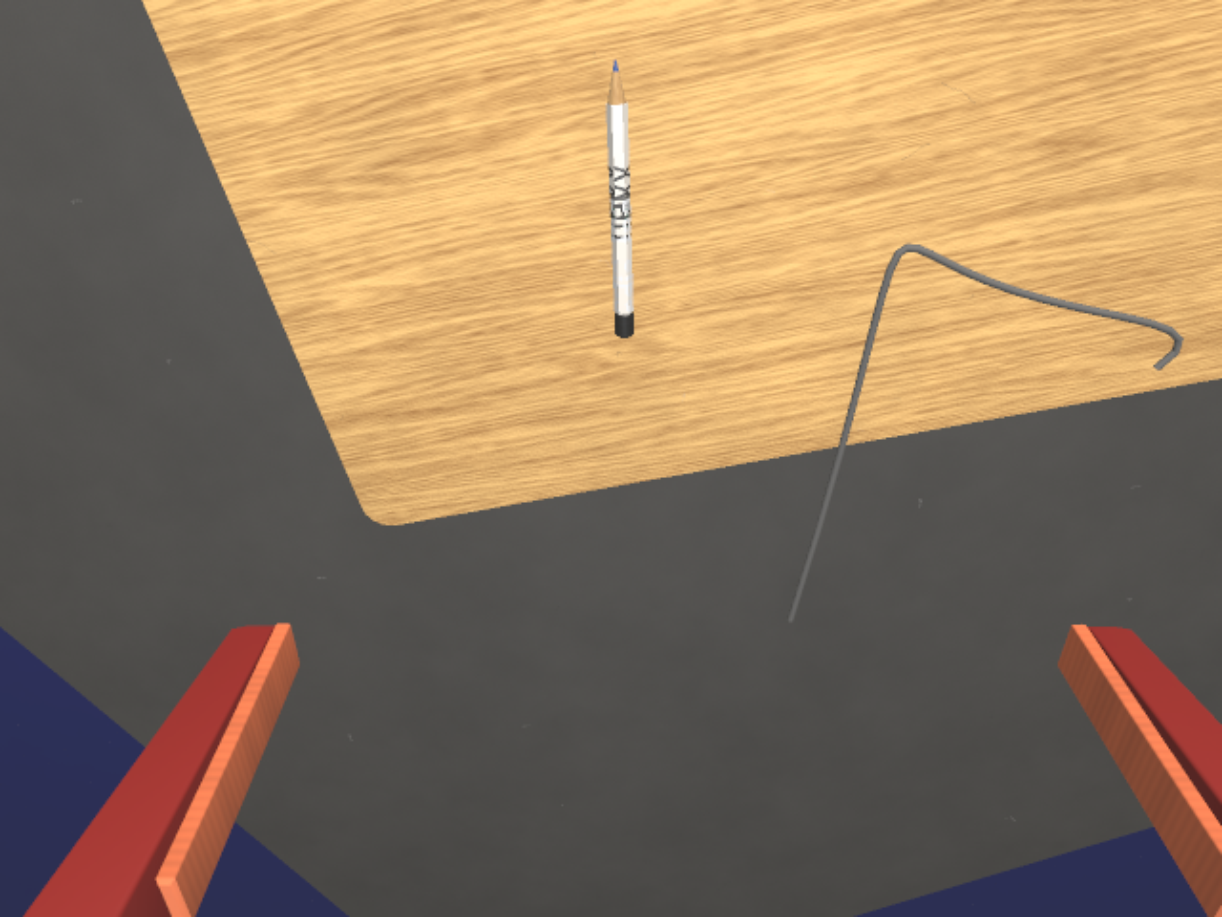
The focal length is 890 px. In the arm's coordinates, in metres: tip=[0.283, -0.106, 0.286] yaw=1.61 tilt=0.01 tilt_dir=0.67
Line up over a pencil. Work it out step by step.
Pencil: at (619, 205)
Where the gripper would land: (629, 156)
Error right in the image ~ -0.005 m
Error up in the image ~ -0.018 m
Image right, in the arm's axes = (cos(yaw), sin(yaw)) = (cos(1.61), sin(1.61)) = (-0.039, 0.999)
Image up, in the arm's axes = (-sin(yaw), cos(yaw)) = (-0.999, -0.039)
Move = error right * image right + error up * image up = -0.005 * (-0.039, 0.999) + (-0.018) * (-0.999, -0.039) = (0.018, -0.004) m
New position = tip + move = (0.283, -0.106) + (0.018, -0.004) = (0.301, -0.110) m
Length of the move = sqrt(0.018**2 + (-0.004)**2) = 0.018 m
Lined up before the move (within 0.02 m)? 0.018 < 0.02, so yes
